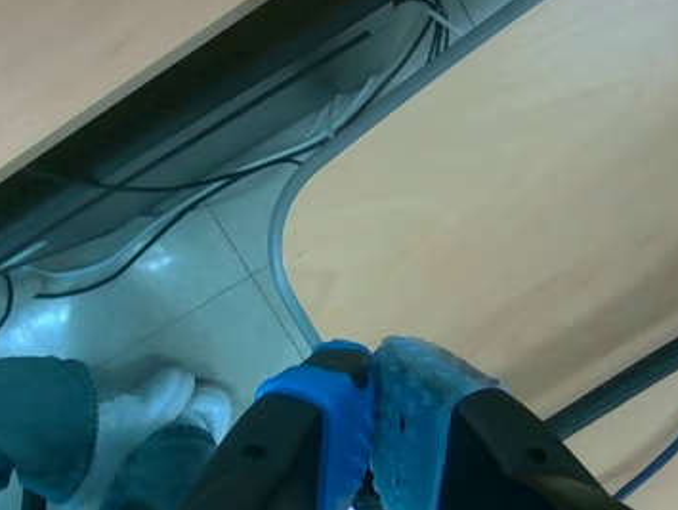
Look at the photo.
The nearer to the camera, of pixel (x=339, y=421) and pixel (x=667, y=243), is pixel (x=339, y=421).
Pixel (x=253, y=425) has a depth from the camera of 9.5 centimetres.
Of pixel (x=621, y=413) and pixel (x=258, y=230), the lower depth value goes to pixel (x=621, y=413).
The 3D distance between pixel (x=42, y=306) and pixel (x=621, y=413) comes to 100.2 centimetres.
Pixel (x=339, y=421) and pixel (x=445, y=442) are 1.6 centimetres apart.
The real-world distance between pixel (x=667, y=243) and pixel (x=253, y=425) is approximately 33.6 centimetres.
